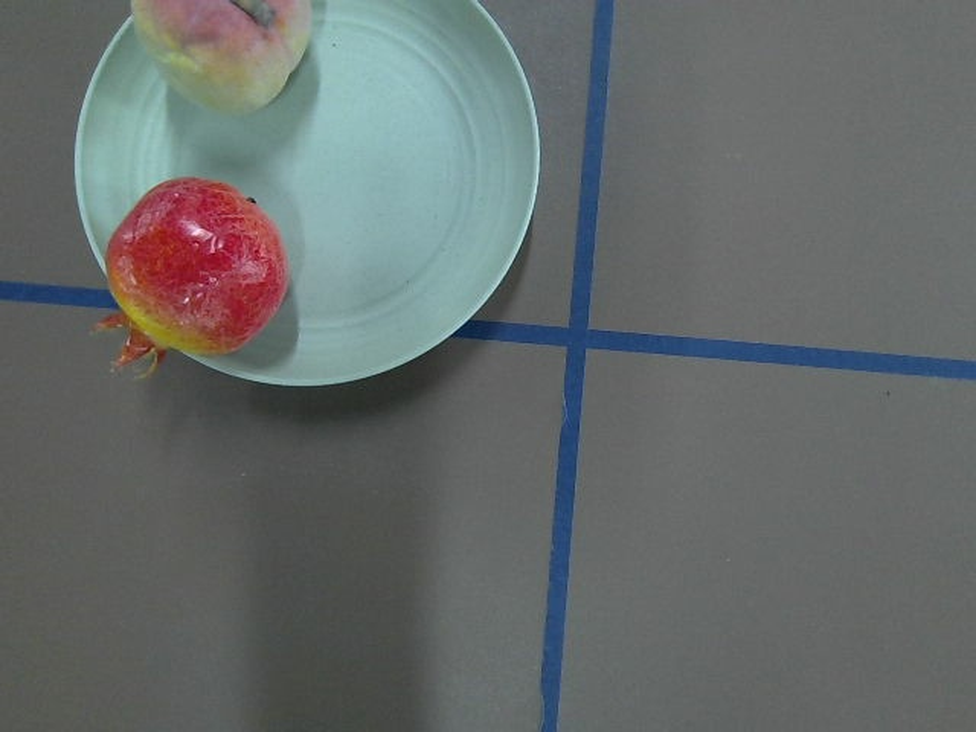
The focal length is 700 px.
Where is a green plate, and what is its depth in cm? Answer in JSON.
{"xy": [391, 160], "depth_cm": 37.5}
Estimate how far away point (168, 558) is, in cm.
36.8
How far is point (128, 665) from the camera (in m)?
0.364
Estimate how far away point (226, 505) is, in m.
0.370
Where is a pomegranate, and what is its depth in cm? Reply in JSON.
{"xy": [194, 258], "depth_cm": 29.8}
